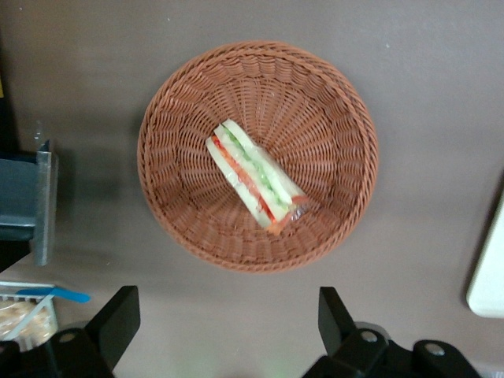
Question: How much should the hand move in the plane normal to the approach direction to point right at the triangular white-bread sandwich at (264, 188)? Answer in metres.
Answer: The gripper should go 0.025 metres to the right and 0.030 metres up.

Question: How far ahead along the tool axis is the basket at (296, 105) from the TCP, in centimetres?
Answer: Estimated 24.3 centimetres.

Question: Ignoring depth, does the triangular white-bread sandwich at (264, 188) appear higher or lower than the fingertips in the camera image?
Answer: In the camera image, the triangular white-bread sandwich at (264, 188) appears higher than the fingertips.

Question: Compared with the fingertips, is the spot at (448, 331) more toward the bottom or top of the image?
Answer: The spot at (448, 331) is nearer the bottom of the image than the fingertips.

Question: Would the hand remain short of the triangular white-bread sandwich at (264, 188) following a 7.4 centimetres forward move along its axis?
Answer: yes

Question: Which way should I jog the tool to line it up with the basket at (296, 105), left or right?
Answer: Right for the basket at (296, 105).

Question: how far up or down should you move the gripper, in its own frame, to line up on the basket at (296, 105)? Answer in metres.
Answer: The up/down offset of the basket at (296, 105) from the tool axis, in gripper coordinates, is 0.123 metres up.

